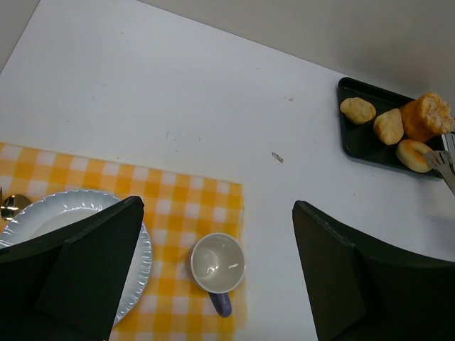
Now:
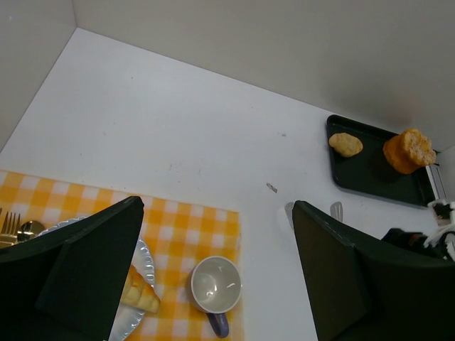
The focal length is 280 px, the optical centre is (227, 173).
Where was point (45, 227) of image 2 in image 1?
[31, 202]
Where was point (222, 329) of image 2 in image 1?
[224, 308]
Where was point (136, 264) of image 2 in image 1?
hidden
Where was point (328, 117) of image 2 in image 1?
[340, 80]
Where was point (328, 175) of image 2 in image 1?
[338, 143]
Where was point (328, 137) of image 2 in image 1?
[339, 102]
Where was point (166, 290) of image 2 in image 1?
[164, 267]
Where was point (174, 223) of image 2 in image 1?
[172, 196]
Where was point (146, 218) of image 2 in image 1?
[141, 191]
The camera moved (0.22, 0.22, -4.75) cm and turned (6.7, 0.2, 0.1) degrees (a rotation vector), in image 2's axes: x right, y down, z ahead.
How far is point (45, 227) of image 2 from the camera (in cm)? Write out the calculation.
In image 1: (31, 202)
Lens distortion: small
With the camera's turn undone = (31, 202) rotated by (-6.7, -0.2, -0.1) degrees = (26, 236)
Parallax in x = 26 − 45 = -19 px
Pixels from centre = 26 − 227 = -201 px
Depth = (focal length × move right − pixels from centre × move ahead) ÷ parallax = (280 × 0.22 − (-201) × (-4.75)) ÷ (-19) = (61.6 − 954.75) ÷ (-19) = -893.15 ÷ (-19) = 47.0 cm
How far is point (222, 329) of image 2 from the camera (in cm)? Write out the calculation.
In image 1: (224, 308)
Lens distortion: small
With the camera's turn undone = (224, 308) rotated by (-6.7, -0.2, -0.1) degrees = (223, 351)
Parallax in y = 351 − 329 = 22 px
Pixels from centre = 351 − 173 = 178 px
Depth = (focal length × move down − pixels from centre × move ahead) ÷ parallax = (280 × 0.22 − 178 × (-4.75)) ÷ 22 = (61.6 − (-845.5)) ÷ 22 = 907.1 ÷ 22 = 41.2 cm
